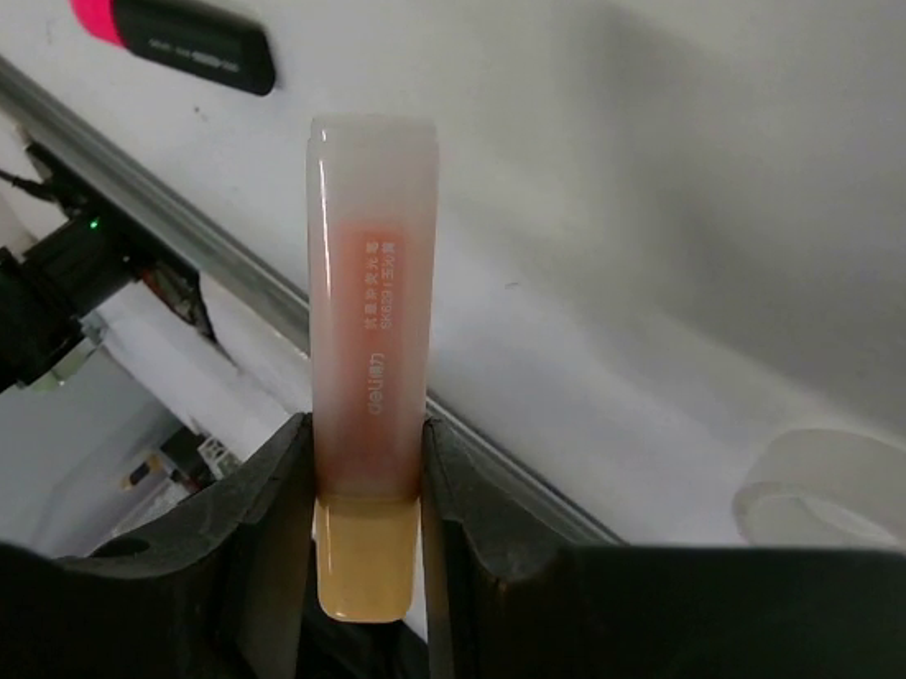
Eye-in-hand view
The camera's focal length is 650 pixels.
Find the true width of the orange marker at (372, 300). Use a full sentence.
Edge to edge, the orange marker at (372, 300) spans 2.2cm.
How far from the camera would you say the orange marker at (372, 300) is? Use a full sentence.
The range from the camera to the orange marker at (372, 300) is 11.7cm.
